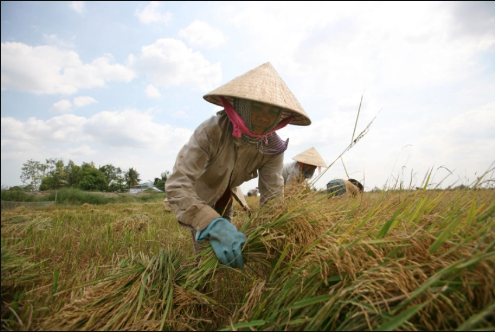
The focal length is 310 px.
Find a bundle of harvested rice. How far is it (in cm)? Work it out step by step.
Pixel: (138, 299)
Edge pixels: (45, 322), (208, 297)
Span in the image = √((208 − 45)² + (322 − 297)²) = 165 px
Physical span ≈ 53.7 cm
Depth = focal length × physical span ÷ span in the image = 310 × 53.7 ÷ 165 = 100.9 cm
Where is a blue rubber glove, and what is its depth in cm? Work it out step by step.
Pixel: (224, 241)
Edge pixels: (210, 222), (243, 268)
Span in the image = √((243 − 210)² + (268 − 222)²) = 57 px
Physical span ≈ 19.7 cm
Depth = focal length × physical span ÷ span in the image = 310 × 19.7 ÷ 57 = 107.1 cm
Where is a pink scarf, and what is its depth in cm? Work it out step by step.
Pixel: (242, 124)
Edge pixels: (227, 115), (283, 127)
Span in the image = √((283 − 227)² + (127 − 115)²) = 57 px
Physical span ≈ 24.5 cm
Depth = focal length × physical span ÷ span in the image = 310 × 24.5 ÷ 57 = 133.2 cm
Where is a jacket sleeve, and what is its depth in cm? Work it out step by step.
Pixel: (187, 180)
Edge pixels: (187, 227), (200, 125)
Span in the image = √((200 − 187)² + (227 − 125)²) = 103 px
Physical span ≈ 41.7 cm
Depth = focal length × physical span ÷ span in the image = 310 × 41.7 ÷ 103 = 125.5 cm
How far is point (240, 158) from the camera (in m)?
1.513
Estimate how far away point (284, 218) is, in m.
1.039
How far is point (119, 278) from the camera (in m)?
1.106
